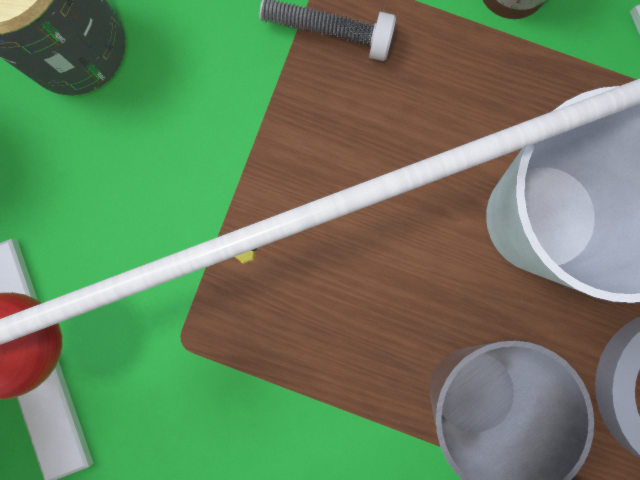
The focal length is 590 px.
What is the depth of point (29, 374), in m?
0.229
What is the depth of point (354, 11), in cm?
42.1
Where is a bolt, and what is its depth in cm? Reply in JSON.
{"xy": [332, 25], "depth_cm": 39.9}
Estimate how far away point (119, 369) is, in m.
0.404
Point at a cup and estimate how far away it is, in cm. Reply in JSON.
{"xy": [511, 413], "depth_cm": 39.3}
